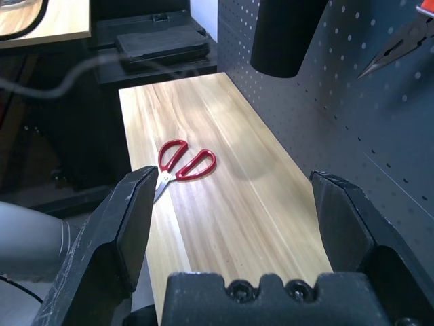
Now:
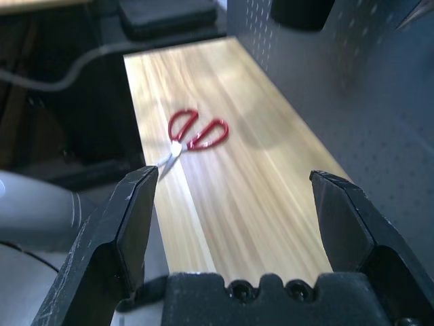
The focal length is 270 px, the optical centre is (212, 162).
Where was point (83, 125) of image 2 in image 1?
[76, 151]
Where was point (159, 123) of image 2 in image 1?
[150, 153]
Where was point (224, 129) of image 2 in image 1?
[212, 159]
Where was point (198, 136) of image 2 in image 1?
[186, 166]
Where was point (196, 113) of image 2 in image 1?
[186, 143]
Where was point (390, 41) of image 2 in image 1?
[357, 86]
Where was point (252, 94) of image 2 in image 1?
[239, 126]
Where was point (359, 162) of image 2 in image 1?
hidden
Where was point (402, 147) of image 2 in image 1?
[373, 181]
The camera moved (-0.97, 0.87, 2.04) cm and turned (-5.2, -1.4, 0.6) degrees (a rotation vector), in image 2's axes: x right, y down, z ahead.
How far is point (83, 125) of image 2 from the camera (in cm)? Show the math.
Match in image 1: (76, 151)
Lens distortion: small
Without the rotation = (76, 151) rotated by (5.2, 1.4, -0.6) degrees = (83, 128)
Parallax in y = 128 - 125 = 3 px, too small to triangulate
Estimated depth ≈ 101.7 cm
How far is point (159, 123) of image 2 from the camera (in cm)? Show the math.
Match in image 1: (150, 153)
Lens distortion: small
Without the rotation = (150, 153) rotated by (5.2, 1.4, -0.6) degrees = (156, 129)
Parallax in y = 129 - 123 = 6 px, too small to triangulate
Estimated depth ≈ 49.1 cm
